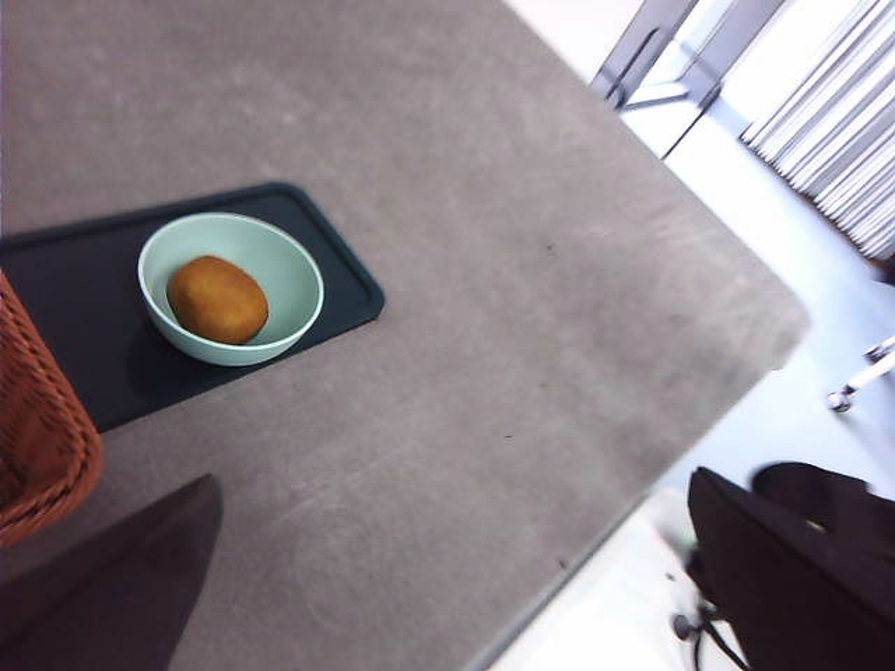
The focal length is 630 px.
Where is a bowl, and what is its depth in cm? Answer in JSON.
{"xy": [249, 243], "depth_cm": 48.5}
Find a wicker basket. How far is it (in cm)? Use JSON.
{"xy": [51, 453], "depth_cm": 33.7}
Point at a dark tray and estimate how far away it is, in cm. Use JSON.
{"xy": [73, 273], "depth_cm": 45.1}
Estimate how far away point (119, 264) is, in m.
0.471
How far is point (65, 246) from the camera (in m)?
0.460
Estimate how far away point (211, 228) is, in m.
0.467
